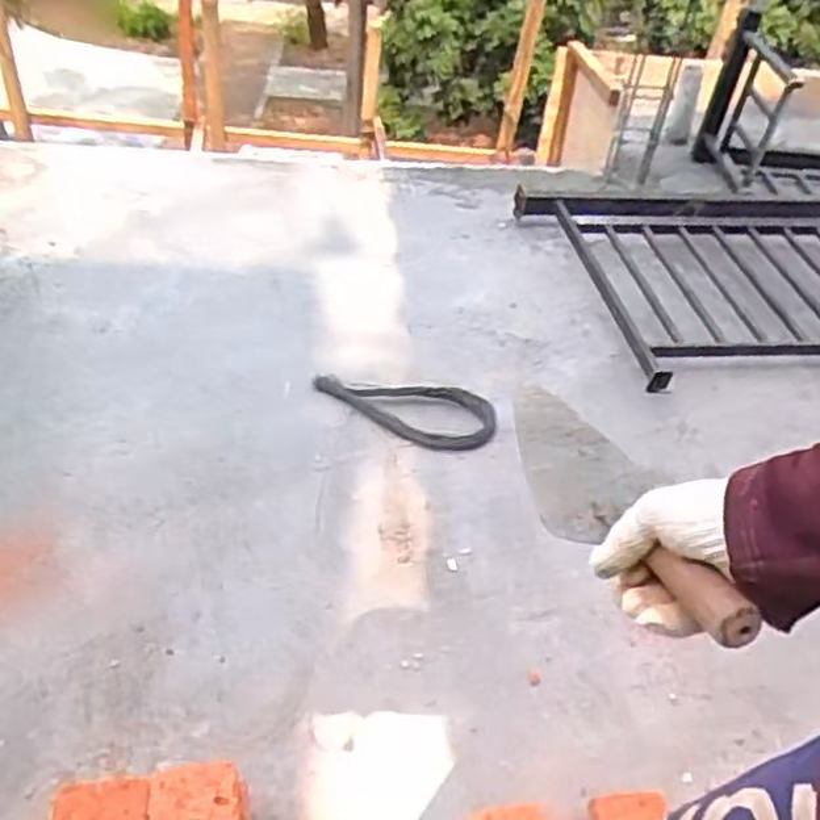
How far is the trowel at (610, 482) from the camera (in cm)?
63.4
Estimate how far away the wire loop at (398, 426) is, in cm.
179.3
